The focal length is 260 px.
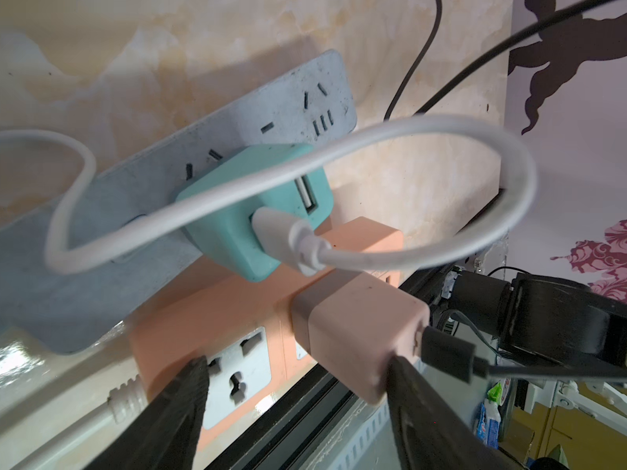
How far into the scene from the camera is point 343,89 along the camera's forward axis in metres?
0.150

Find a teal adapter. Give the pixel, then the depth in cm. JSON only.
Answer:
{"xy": [239, 220], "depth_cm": 6.7}

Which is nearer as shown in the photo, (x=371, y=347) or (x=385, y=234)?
(x=371, y=347)

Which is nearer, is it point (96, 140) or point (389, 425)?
point (96, 140)

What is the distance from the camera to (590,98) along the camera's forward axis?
1.493ft

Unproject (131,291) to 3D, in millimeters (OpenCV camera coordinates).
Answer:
(-66, 19, 90)

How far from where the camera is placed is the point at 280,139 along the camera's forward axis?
0.405 ft

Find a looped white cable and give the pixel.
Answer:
(400,128)

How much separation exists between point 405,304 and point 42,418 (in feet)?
0.498

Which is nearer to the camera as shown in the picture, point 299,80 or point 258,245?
point 258,245

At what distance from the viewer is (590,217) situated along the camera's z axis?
0.509 m

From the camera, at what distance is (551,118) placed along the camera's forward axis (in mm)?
489

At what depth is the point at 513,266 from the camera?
614mm

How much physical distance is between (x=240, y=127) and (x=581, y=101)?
1.991 feet

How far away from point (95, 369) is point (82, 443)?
0.029m

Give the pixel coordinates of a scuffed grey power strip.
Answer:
(107, 228)

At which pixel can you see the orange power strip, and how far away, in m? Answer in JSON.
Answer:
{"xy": [223, 300], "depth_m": 0.117}

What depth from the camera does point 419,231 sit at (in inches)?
12.11

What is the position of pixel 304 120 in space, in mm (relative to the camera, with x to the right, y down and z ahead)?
(-5, -55, 132)

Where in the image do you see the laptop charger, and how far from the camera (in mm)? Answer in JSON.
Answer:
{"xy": [356, 333], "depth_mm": 100}

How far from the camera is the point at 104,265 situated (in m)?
0.082

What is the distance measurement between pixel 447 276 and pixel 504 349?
0.299 ft
